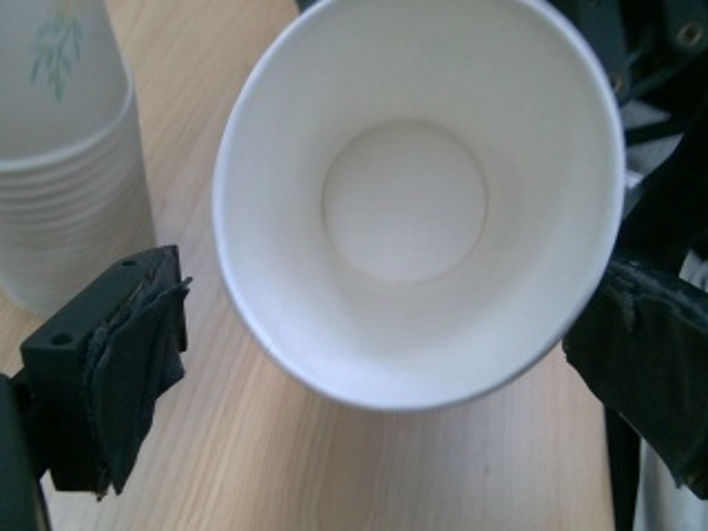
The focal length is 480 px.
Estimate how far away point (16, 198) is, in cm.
14.8
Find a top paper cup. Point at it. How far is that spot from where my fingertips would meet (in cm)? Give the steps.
Where the fingertips would meet: at (368, 297), depth ≈ 11.4 cm
Top paper cup: at (419, 186), depth ≈ 11.6 cm
Forward = object depth − fingertip depth = 11.6 − 11.4 = 0.2 cm
Right of the fingertips ≈ 1.3 cm
Down from the fingertips ≈ -2.7 cm
Distance = √(forward² + right² + down²) = √(0.2² + 1.3² + (-2.7)²) = 3.0 cm
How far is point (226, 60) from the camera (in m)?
0.333
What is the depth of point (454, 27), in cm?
8.8
